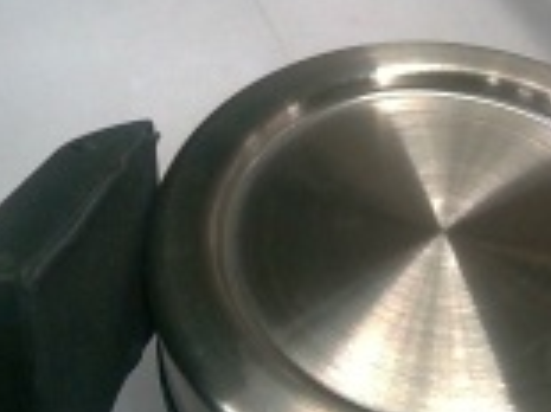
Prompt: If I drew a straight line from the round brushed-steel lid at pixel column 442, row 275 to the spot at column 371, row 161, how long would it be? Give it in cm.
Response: ~1.7 centimetres.

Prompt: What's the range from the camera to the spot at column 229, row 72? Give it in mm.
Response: ~148 millimetres.

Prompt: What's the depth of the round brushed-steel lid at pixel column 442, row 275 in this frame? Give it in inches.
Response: ~3.3 inches.

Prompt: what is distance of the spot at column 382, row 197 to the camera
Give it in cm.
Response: ~9.0 centimetres.

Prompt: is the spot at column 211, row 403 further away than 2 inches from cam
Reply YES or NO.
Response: YES.

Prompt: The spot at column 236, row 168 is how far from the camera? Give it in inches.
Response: ~3.6 inches.

